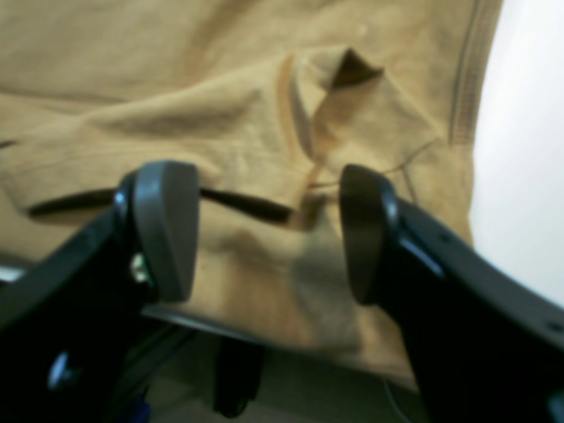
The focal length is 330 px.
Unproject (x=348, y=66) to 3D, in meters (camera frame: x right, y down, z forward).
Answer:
(0.026, -0.057, 0.133)

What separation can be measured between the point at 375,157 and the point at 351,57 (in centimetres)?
4.0

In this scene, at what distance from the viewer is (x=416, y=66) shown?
0.433ft

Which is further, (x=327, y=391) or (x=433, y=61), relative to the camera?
(x=327, y=391)

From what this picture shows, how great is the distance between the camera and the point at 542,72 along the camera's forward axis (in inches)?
4.97

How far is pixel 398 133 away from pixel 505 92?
1.64 inches

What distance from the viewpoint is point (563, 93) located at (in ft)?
0.411

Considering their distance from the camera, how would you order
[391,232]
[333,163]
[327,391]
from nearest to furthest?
[391,232] → [333,163] → [327,391]

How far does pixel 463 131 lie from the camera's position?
0.128m

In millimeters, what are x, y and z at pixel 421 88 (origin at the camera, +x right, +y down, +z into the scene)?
(54, -48, 131)

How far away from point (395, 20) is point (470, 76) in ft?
0.120

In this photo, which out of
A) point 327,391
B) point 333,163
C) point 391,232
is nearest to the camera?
point 391,232

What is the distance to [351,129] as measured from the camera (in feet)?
0.431

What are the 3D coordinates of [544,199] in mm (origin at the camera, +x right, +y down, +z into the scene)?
(97, -5, 125)

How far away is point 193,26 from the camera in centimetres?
14.4

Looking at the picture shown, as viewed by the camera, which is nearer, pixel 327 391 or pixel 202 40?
pixel 202 40

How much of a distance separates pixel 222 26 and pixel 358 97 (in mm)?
67

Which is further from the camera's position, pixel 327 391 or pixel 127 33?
pixel 327 391

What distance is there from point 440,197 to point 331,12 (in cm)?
8.8

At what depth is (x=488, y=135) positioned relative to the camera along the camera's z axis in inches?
5.02

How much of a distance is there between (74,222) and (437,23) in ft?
0.548

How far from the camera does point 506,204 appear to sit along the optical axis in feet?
0.415

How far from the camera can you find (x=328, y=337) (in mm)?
124
